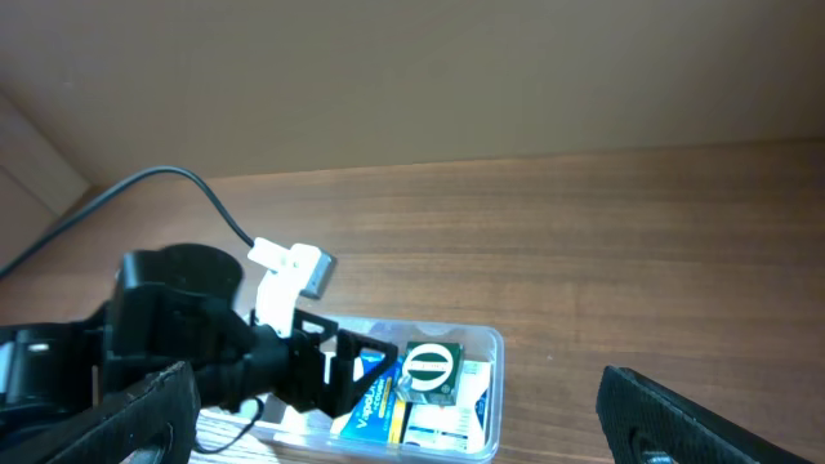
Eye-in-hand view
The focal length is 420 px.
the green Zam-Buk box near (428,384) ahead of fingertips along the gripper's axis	25.7cm
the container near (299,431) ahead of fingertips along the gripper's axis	25.8cm
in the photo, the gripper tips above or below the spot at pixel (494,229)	below
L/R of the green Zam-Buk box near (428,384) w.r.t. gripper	right
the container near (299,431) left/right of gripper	left
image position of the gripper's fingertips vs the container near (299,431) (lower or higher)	higher
